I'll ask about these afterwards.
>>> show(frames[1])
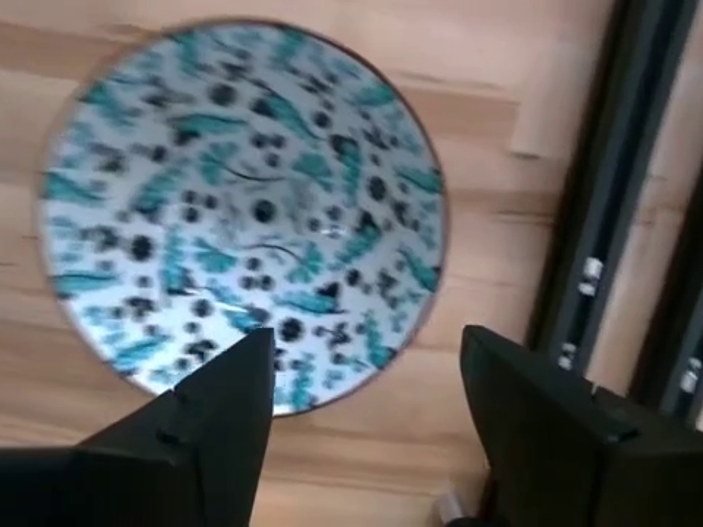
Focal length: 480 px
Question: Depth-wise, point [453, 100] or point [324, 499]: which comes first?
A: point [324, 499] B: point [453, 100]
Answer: B

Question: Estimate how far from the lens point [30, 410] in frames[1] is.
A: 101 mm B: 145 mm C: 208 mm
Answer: C

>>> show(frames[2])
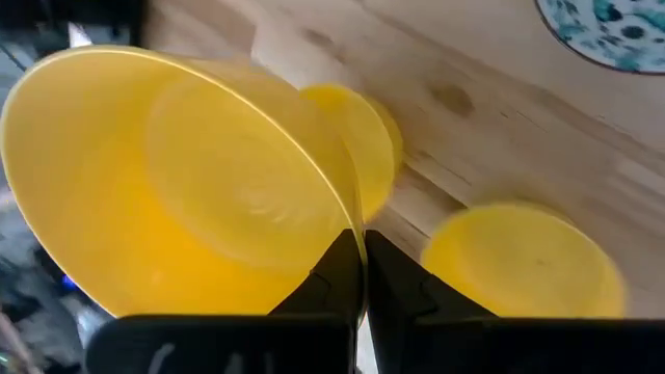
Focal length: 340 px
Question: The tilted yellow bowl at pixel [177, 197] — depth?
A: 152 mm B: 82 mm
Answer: A

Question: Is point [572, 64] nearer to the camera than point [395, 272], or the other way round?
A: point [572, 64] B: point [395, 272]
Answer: B

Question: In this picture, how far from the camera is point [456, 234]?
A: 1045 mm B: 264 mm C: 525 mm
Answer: B

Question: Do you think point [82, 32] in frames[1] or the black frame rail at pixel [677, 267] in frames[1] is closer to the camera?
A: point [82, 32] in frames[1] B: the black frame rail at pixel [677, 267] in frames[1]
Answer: A

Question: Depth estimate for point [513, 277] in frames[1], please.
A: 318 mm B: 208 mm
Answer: B

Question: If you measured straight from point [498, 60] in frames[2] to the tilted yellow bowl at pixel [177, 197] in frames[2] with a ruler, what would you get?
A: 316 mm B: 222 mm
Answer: B

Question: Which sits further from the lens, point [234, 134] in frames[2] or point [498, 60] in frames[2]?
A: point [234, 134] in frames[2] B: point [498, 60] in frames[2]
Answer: B

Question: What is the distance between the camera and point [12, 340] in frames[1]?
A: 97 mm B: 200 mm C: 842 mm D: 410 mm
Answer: B

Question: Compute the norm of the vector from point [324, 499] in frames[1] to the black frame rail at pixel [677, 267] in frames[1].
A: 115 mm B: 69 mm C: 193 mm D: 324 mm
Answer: C

